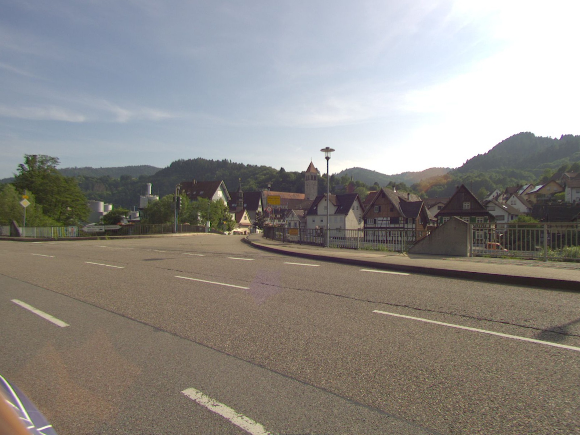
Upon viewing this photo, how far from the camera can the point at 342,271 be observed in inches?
414

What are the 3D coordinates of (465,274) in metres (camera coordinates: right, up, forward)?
(4.30, -1.35, 8.73)

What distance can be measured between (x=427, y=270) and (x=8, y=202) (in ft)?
137

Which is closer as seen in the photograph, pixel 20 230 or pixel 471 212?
pixel 20 230

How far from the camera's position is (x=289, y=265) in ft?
39.2

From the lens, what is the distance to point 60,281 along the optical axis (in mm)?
9286

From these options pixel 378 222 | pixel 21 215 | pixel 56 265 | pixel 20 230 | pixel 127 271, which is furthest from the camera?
pixel 378 222

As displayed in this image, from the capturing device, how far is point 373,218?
77.7 m

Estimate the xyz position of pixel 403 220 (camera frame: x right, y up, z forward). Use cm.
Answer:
(2327, -55, 7323)

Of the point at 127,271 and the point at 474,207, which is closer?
the point at 127,271

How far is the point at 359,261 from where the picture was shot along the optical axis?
11.5 m

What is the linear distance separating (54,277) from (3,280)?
113 cm

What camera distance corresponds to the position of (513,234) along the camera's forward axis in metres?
11.8

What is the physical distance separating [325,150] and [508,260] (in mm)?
10033

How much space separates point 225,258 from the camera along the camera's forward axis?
14.5m

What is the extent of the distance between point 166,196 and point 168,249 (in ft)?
211

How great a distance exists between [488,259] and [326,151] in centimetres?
955

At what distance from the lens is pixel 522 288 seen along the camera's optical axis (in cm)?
751

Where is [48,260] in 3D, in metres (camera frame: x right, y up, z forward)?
(-9.39, -1.64, 14.44)

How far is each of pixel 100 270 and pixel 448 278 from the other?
32.6 feet

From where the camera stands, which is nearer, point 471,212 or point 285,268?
point 285,268

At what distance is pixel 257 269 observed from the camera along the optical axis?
1097 cm

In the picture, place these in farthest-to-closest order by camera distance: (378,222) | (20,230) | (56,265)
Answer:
1. (378,222)
2. (20,230)
3. (56,265)
